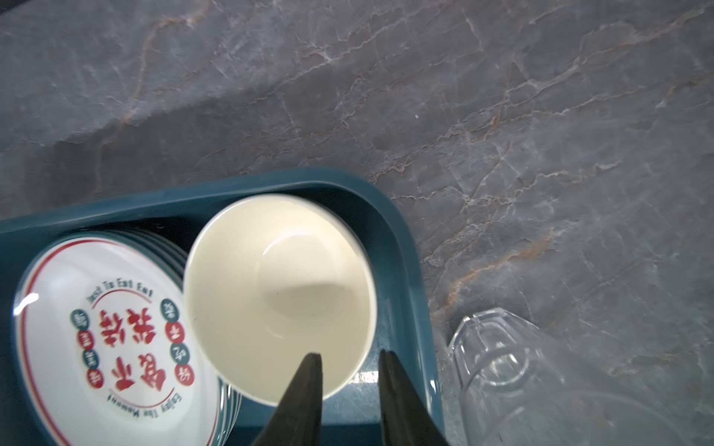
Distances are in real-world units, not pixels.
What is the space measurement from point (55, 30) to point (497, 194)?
0.397 m

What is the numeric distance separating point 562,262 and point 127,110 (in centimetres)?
36.6

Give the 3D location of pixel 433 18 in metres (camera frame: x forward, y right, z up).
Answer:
(0.173, 0.059, 0.132)

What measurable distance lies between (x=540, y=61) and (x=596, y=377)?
0.684 feet

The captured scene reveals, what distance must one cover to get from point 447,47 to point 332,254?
0.514 ft

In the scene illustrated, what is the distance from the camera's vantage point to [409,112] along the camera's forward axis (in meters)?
0.181

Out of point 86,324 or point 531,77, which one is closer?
point 531,77

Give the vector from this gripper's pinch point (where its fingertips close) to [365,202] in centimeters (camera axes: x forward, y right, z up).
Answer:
(2.5, 0.9, 5.9)

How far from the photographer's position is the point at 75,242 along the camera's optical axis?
0.185m

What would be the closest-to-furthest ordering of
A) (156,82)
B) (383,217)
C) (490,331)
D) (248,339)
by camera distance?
1. (383,217)
2. (248,339)
3. (490,331)
4. (156,82)

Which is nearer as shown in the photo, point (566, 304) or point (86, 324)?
point (566, 304)

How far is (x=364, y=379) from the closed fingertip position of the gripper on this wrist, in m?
0.128

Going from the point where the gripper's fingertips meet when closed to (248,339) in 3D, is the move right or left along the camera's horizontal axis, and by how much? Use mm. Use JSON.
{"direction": "left", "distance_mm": 64}

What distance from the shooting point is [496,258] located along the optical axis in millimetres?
181

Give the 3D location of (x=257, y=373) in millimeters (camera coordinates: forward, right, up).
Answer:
(153, -56, -88)

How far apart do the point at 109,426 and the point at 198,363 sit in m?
0.115

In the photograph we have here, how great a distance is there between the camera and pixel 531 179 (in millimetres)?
172

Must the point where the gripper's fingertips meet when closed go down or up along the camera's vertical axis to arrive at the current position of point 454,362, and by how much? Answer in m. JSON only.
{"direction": "down", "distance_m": 0.052}

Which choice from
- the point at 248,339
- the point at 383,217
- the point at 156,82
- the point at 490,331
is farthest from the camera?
the point at 156,82

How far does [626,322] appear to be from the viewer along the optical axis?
0.562 feet

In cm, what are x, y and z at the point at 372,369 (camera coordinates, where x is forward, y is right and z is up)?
(19.9, 1.9, -11.1)

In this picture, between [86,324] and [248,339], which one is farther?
[86,324]

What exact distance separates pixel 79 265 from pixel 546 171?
355 mm

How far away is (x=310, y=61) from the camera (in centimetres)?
18.9

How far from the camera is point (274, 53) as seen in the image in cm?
19.3

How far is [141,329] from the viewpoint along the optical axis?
0.202 metres

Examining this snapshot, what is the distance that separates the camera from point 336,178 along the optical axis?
118mm
